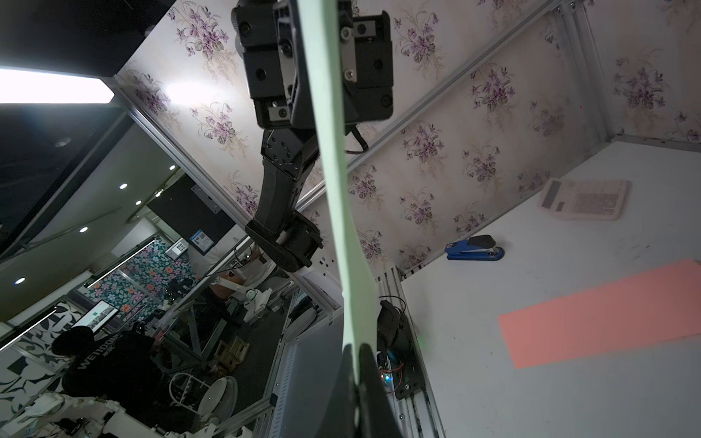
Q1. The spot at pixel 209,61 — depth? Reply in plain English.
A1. The distance between the lens and the spot at pixel 209,61 is 64.6 centimeters.

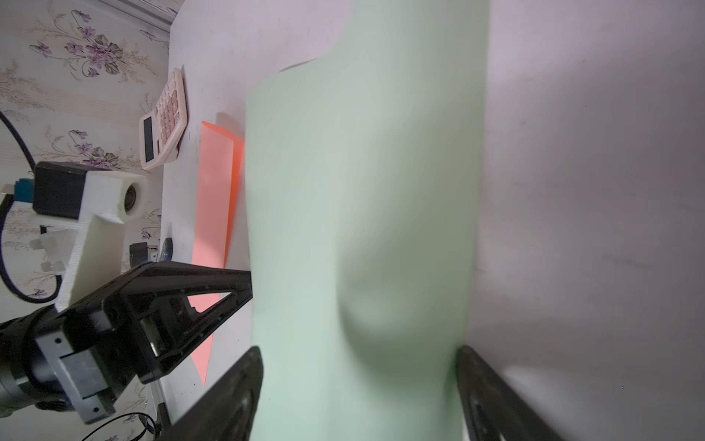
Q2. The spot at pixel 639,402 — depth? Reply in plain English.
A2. The distance between the lens and the spot at pixel 639,402 is 6.4 centimeters.

